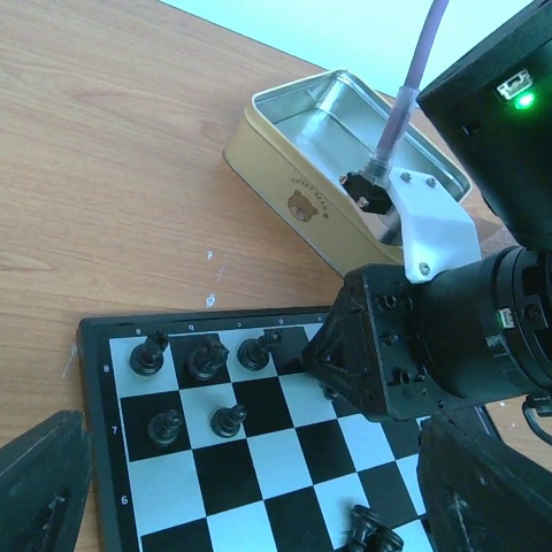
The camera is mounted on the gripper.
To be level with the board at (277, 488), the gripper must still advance 9.5 cm.
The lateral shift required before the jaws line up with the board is 1.2 cm right.
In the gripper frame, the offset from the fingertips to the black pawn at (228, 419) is 1.4 cm left, 9.2 cm down and 10.9 cm forward.
